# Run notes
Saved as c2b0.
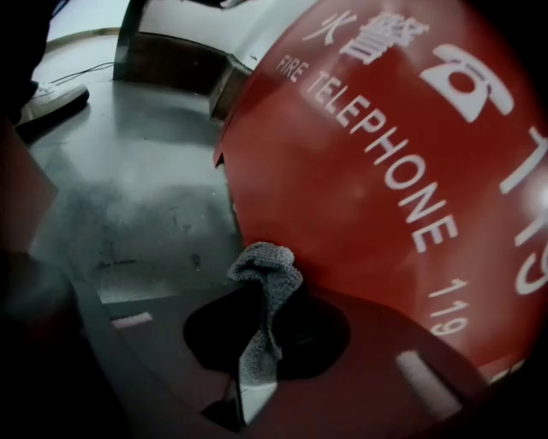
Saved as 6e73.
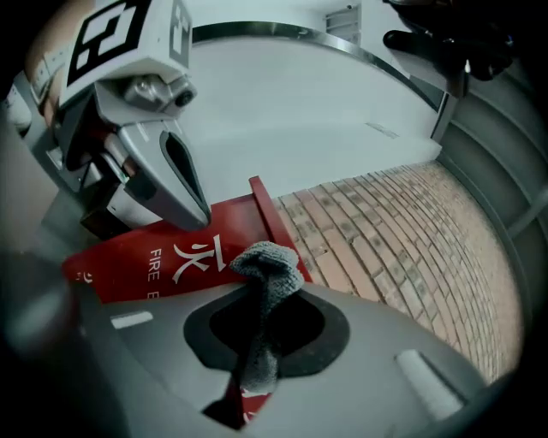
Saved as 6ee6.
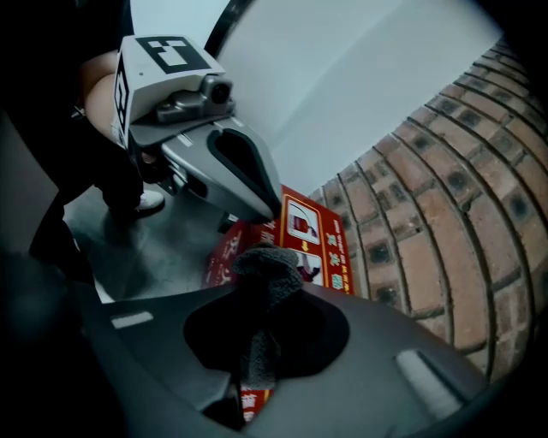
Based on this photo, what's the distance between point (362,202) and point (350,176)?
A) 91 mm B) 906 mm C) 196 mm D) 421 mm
A)
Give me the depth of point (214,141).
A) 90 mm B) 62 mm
A)
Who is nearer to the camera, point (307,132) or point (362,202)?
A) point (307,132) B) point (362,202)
B)
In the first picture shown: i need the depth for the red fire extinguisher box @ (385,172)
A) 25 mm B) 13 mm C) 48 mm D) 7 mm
C)
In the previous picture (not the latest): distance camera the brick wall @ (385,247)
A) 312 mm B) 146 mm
A)
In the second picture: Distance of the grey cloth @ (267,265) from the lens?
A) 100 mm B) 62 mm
A)
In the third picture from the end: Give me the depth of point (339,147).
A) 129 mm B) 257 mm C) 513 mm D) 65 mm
D)
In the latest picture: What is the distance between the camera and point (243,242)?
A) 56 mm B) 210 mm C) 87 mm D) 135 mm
D)
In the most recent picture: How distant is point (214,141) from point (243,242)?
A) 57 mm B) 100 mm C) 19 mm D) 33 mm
B)
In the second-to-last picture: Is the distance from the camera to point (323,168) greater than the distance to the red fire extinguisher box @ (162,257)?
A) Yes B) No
A)
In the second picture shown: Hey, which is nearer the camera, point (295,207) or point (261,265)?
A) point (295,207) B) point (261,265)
B)
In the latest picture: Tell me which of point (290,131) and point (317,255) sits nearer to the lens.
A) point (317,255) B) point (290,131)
A)
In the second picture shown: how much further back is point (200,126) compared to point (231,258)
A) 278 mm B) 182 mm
B)
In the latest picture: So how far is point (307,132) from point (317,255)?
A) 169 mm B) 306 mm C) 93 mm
B)
